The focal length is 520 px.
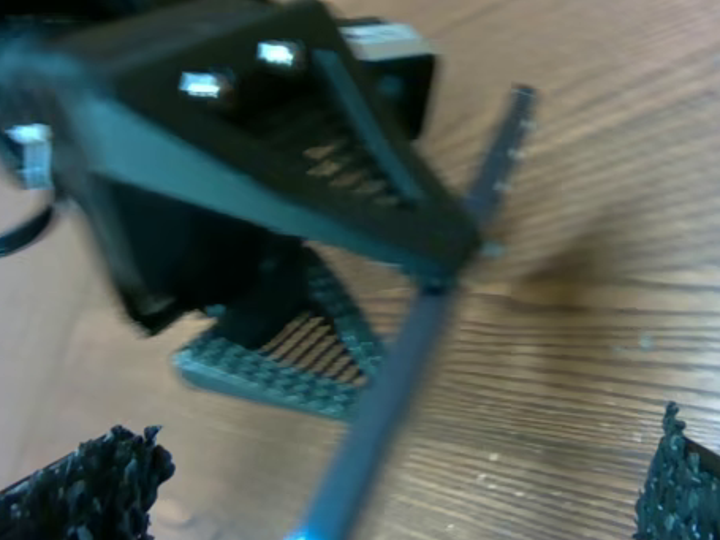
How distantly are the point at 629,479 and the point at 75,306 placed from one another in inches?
31.10

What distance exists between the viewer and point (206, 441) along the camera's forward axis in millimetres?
409

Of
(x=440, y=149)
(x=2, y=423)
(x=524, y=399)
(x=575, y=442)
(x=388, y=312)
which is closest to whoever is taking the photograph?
(x=575, y=442)

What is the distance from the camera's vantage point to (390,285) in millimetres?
323

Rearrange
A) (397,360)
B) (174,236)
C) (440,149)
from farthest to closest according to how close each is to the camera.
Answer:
1. (440,149)
2. (174,236)
3. (397,360)

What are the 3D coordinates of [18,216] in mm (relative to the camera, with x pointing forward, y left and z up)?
(748, 469, 74)

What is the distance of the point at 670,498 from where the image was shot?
0.276 feet

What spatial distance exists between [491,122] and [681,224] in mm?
138

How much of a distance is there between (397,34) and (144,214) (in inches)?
4.19

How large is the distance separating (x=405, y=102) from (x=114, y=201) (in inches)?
4.23

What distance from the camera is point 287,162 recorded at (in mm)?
104

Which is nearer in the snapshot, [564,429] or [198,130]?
[198,130]

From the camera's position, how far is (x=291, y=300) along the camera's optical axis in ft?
0.630

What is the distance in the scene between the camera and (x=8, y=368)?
0.726 m

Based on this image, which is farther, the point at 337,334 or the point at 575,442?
the point at 575,442

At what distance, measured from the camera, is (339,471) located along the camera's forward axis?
88 millimetres

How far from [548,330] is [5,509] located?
212 millimetres

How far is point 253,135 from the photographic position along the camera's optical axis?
0.113 meters

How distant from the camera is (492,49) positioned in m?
0.334

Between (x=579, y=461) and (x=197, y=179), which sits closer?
(x=197, y=179)

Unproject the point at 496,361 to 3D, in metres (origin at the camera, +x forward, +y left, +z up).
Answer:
(0.248, -0.067, -0.045)

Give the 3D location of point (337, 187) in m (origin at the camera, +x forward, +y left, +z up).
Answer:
(0.105, 0.004, 0.017)
